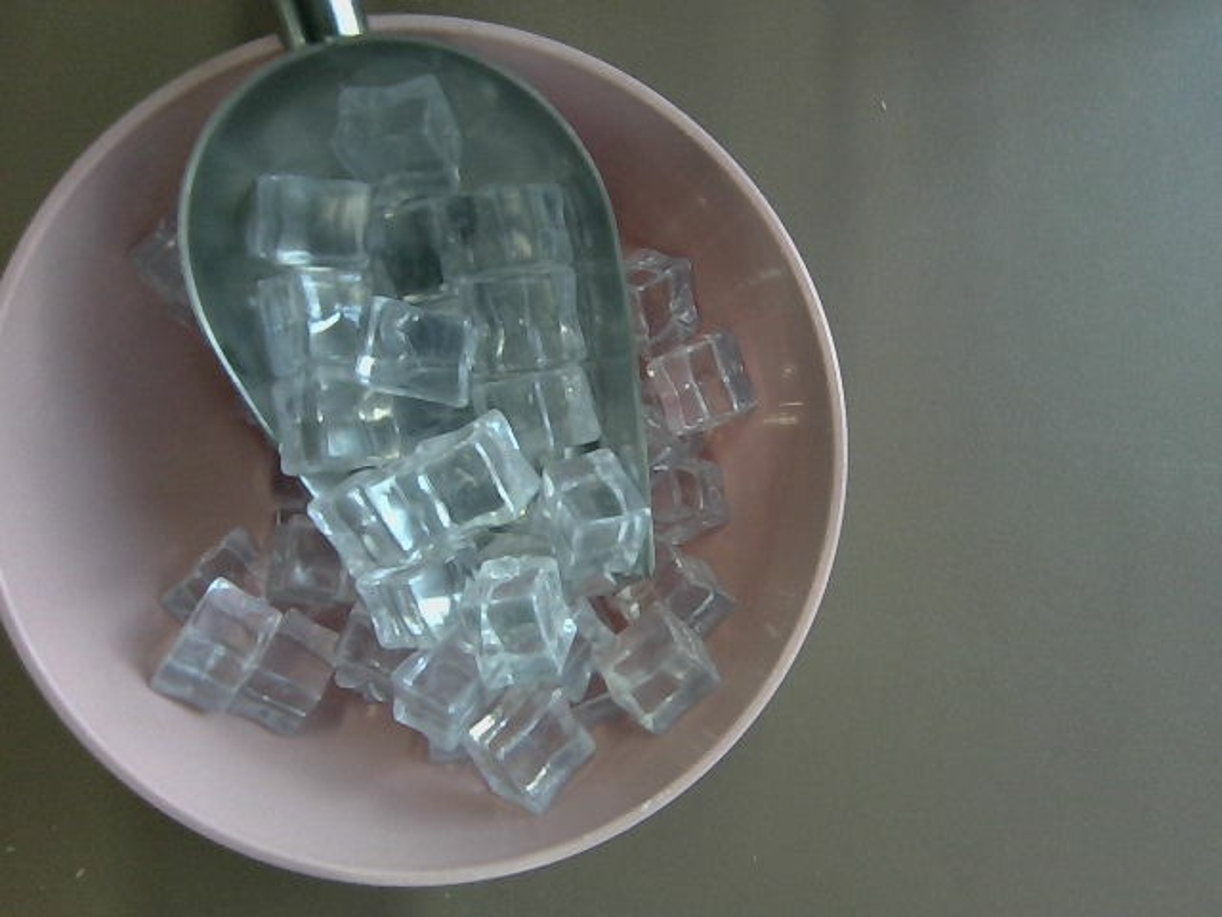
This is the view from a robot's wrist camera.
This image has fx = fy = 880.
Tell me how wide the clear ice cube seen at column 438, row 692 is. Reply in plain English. Best guess: 2.3 centimeters.
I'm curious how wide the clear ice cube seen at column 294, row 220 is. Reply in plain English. My estimate is 2.6 centimeters.
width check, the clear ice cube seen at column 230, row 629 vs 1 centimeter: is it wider Yes.
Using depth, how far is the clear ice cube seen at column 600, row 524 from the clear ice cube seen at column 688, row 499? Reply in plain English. I get 5.7 centimeters.
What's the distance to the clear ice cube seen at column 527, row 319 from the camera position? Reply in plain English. Close to 21.6 centimeters.
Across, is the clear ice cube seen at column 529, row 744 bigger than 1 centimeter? Yes.
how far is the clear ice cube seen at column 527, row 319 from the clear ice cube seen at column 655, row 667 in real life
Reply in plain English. They're about 9.5 centimeters apart.
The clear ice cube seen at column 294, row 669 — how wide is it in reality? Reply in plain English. Roughly 1.9 centimeters.
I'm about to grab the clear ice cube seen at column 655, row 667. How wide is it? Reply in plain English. Roughly 2.7 centimeters.
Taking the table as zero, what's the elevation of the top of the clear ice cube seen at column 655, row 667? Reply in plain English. Its top is 7.9 centimeters up.
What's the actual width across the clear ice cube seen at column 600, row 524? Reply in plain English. It measures about 2.4 centimeters.
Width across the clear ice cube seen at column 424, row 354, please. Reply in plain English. I'd put it at 2.6 centimeters.
